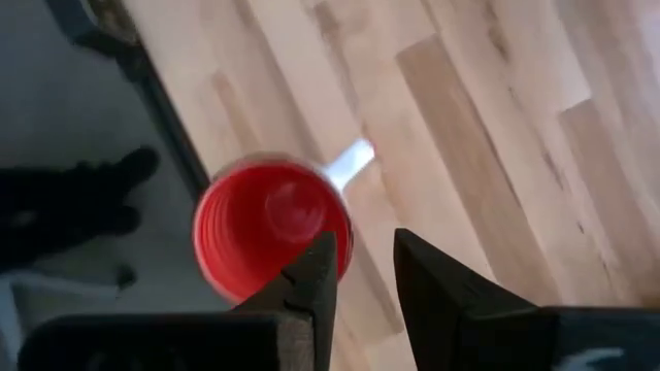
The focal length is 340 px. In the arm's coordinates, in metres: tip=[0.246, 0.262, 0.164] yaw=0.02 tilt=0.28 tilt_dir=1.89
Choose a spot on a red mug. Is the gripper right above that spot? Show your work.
Red mug: pixel (270, 237)
Where the gripper would land: (365, 190)
Offset right in the picture ≈ -0.075 m
Offset up in the picture ≈ -0.035 m
Picture right, in the arm's axes = (cos(yaw), sin(yaw)) = (cos(0.02), sin(0.02)) = (1.000, 0.020)
Picture up, in the arm's axes = (-sin(yaw), cos(yaw)) = (-0.020, 1.000)
Move = offset right · picture right + offset up · picture up = -0.075 · (1.000, 0.020) + (-0.035) · (-0.020, 1.000) = (-0.074, -0.037) m
Goal = tip + move = (0.246, 0.262) + (-0.074, -0.037) = (0.172, 0.225) m
Length of the move = √((-0.074)² + (-0.037)²) = 0.083 m
Lined up (within 0.02 m)? 0.083 ≥ 0.02, so no
